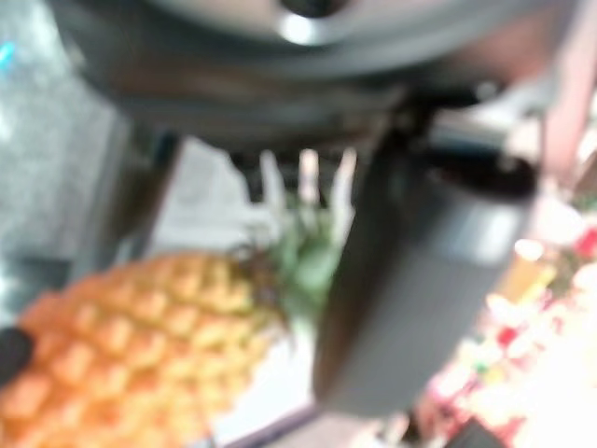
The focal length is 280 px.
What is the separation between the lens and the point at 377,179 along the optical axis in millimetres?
90

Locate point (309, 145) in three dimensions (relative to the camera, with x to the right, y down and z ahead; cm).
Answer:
(-0.1, -3.3, 10.5)

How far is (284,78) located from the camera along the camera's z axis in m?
0.069

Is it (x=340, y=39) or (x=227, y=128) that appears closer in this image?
(x=340, y=39)

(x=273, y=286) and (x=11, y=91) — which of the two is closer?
(x=273, y=286)

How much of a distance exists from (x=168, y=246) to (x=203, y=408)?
49.9 centimetres

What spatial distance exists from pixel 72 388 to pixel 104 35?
0.416 feet

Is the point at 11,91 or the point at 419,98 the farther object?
the point at 11,91

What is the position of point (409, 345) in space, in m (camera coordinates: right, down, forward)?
(0.036, 0.041, 0.104)

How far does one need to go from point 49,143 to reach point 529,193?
52.4 cm

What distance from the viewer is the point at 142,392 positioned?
0.393 ft

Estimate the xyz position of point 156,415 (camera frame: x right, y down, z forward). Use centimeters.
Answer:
(-6.8, 7.8, 12.2)

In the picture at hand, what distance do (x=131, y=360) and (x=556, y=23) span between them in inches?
6.97

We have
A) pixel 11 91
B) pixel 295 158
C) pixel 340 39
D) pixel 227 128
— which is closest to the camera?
pixel 340 39

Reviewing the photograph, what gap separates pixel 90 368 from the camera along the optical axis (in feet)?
0.379

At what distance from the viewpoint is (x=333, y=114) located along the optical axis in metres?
0.084

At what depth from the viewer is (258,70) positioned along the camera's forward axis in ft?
0.219

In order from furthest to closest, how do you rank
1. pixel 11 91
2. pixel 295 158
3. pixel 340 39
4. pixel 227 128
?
pixel 11 91, pixel 295 158, pixel 227 128, pixel 340 39

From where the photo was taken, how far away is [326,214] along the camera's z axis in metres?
0.190

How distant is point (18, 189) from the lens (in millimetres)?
384

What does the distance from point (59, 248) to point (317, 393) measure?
520 mm

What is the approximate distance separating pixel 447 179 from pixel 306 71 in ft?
0.150

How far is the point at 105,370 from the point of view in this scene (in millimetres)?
117
